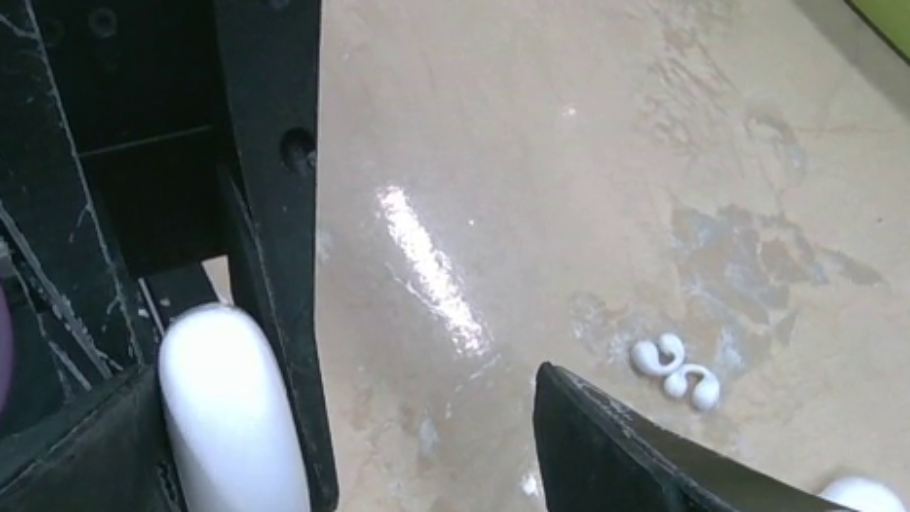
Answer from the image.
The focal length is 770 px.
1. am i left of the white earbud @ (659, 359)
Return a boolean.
true
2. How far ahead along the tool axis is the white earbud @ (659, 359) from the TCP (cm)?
15.4 centimetres
